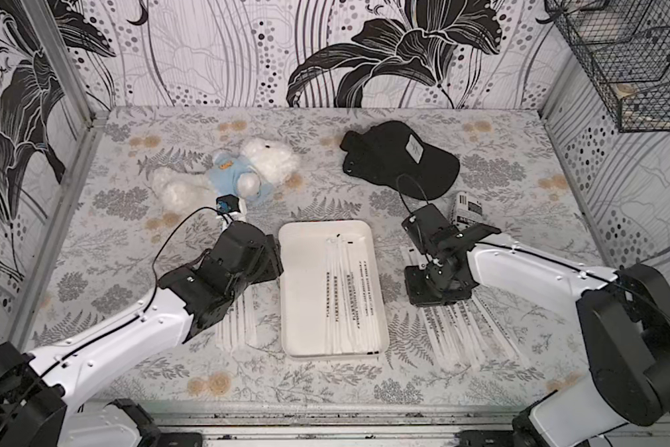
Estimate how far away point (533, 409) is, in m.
0.648
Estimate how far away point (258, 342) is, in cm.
87.5
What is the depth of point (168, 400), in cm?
81.8
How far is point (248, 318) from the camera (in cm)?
89.6
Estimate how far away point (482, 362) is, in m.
0.844
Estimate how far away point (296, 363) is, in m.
0.849
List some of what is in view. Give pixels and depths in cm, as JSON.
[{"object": "black baseball cap", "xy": [391, 154], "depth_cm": 107.4}]
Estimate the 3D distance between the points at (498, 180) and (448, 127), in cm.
18.5
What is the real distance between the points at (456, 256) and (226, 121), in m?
0.729
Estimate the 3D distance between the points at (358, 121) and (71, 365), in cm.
90.4
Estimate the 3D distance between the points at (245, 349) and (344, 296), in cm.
20.7
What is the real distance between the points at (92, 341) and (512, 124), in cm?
109.0
